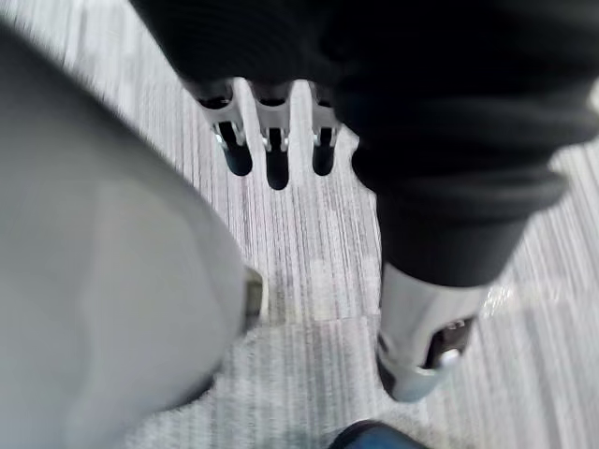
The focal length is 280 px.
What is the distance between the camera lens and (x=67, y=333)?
91mm

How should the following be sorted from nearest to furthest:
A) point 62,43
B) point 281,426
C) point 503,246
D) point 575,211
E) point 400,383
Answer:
point 503,246, point 400,383, point 281,426, point 62,43, point 575,211

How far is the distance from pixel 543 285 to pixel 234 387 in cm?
65.9

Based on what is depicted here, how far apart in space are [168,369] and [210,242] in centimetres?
6.0

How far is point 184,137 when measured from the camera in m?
0.516

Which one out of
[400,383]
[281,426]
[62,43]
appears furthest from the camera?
[62,43]

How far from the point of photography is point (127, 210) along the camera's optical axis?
10.1 cm

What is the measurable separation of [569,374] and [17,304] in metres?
0.836

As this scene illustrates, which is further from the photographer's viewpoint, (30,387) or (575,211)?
(575,211)

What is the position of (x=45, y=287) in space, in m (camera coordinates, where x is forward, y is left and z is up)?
(0.085, 0.080, -0.017)

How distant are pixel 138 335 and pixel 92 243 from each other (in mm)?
41

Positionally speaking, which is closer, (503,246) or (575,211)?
(503,246)

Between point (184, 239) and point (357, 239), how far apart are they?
43.8 cm

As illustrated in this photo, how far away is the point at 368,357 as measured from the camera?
0.483 m

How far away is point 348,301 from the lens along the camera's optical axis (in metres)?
0.501

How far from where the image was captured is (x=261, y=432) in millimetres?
417

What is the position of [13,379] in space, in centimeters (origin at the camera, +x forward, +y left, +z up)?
(8.4, 9.1, -4.5)

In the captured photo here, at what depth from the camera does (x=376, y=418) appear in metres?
0.461

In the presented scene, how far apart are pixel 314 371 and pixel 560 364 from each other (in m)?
0.519

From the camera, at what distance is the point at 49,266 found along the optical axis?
0.085m

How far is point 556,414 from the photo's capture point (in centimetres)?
54.4

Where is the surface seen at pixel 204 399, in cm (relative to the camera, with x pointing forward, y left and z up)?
(40.9, 15.2, -24.4)

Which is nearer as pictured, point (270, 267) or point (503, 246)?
point (503, 246)
